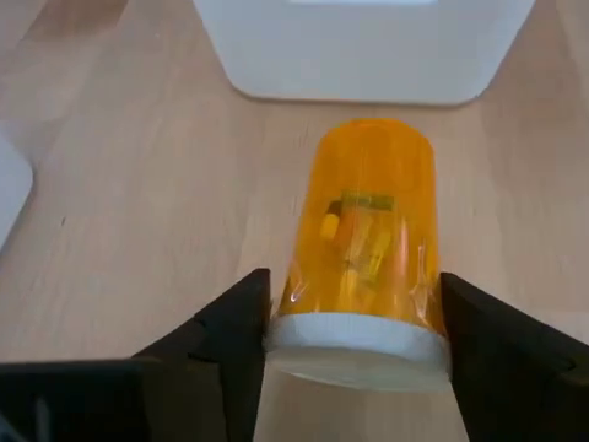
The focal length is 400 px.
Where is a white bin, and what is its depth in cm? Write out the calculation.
Pixel: (395, 50)
Endpoints: (216, 52), (506, 52)
Span in pixels = 506 - 216 = 290 px
Physical span ≈ 11.4 cm
Depth = focal length * physical span / span in pixels = 400 * 11.4 / 290 = 15.7 cm
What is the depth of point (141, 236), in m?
0.15
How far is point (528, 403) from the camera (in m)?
0.06
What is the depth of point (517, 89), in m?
0.18
